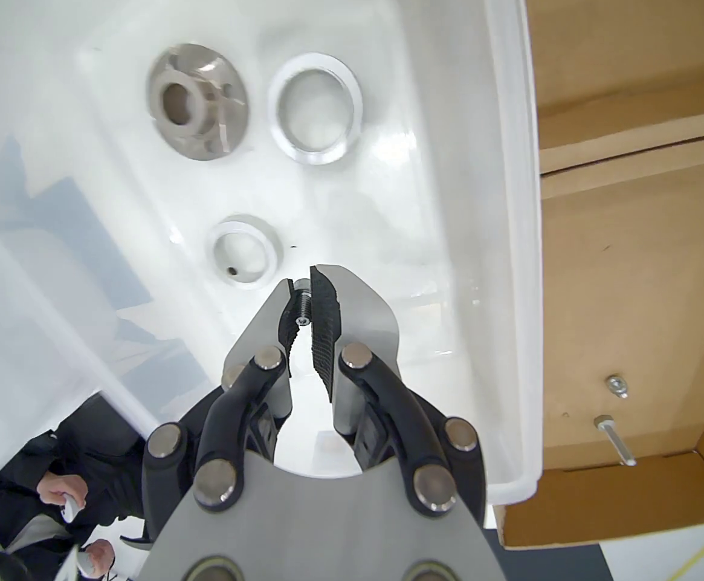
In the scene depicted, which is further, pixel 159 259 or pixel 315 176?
pixel 159 259

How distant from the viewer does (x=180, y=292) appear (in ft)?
0.718

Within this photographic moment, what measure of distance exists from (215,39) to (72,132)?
115 mm

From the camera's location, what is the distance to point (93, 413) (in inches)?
29.49

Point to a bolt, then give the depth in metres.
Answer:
(303,308), 0.122 metres

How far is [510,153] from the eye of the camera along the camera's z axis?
0.072 metres

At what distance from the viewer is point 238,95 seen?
5.58 inches

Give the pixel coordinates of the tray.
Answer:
[504,218]

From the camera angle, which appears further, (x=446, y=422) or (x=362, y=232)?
(x=362, y=232)

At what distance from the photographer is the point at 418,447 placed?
0.214 ft

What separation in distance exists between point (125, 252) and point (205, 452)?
0.210 meters

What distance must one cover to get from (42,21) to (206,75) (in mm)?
112

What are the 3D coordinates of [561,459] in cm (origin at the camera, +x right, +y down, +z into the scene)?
(20.1, 16.3, 28.1)

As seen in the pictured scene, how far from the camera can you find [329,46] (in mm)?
133

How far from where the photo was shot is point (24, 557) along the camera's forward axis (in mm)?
570

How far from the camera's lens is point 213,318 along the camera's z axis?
230 millimetres

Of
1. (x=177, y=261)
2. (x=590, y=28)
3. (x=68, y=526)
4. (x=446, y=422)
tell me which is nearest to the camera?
(x=446, y=422)

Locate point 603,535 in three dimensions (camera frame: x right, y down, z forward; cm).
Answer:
(21.6, 20.9, 23.7)

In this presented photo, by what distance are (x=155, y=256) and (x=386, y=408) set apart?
0.687ft
